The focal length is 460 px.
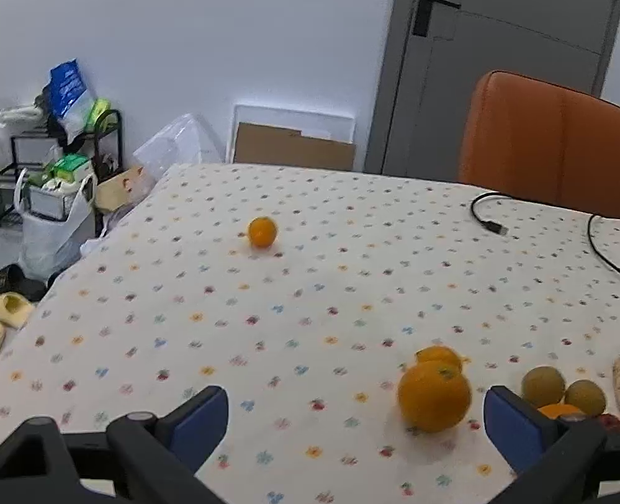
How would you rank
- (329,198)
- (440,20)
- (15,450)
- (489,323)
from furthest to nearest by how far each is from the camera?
(440,20) → (329,198) → (489,323) → (15,450)

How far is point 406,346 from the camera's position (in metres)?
0.282

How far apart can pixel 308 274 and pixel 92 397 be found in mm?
181

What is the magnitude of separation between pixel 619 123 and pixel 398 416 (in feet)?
2.362

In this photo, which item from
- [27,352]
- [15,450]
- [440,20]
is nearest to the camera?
[15,450]

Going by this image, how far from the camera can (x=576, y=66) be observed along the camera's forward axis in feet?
4.725

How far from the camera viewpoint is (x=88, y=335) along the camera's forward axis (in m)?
0.258

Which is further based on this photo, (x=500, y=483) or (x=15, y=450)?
(x=500, y=483)

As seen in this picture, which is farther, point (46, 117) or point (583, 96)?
point (46, 117)

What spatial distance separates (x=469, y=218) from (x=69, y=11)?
177.0cm

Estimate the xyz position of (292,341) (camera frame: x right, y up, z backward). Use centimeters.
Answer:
(-1.1, -5.4, -27.7)

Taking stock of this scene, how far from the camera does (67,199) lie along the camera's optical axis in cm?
139.2

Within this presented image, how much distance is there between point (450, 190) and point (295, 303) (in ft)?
0.980

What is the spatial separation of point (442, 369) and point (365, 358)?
0.197ft

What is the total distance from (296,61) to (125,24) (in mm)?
681

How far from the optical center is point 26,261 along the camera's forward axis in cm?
145.9

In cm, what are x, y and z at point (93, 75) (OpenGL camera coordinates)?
(-86.7, 70.1, -159.5)

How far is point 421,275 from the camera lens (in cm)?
35.9

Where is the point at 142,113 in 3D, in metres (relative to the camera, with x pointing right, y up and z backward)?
(-0.657, 0.538, -1.663)

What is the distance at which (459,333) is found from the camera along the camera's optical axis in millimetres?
297

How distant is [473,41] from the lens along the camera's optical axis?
4.757ft

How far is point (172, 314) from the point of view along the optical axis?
28.7 centimetres

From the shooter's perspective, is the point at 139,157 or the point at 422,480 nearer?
the point at 422,480
